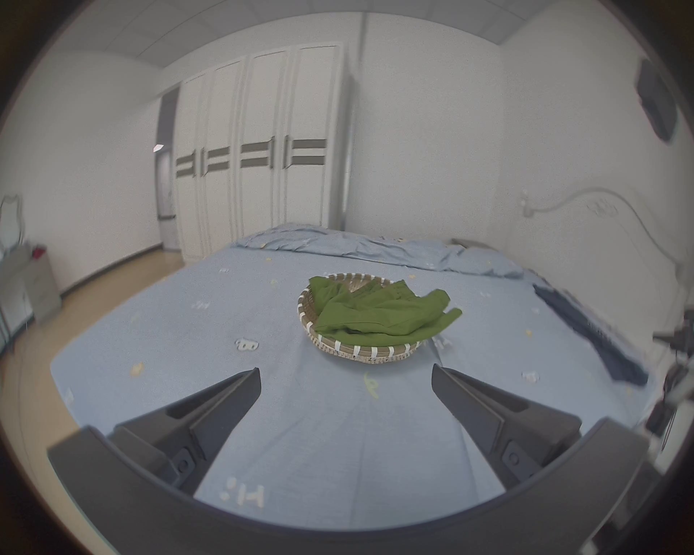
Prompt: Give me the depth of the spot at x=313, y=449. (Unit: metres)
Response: Approx. 0.184 metres.

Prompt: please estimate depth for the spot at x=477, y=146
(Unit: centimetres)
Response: Approx. 138.4 centimetres.

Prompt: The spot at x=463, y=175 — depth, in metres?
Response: Approx. 1.521 metres.

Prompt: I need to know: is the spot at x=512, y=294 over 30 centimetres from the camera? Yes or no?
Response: Yes.

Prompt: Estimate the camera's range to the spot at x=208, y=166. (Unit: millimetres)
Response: Approx. 1232 millimetres.

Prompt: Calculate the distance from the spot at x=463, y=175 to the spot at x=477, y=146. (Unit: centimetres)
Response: Approx. 34.4 centimetres.

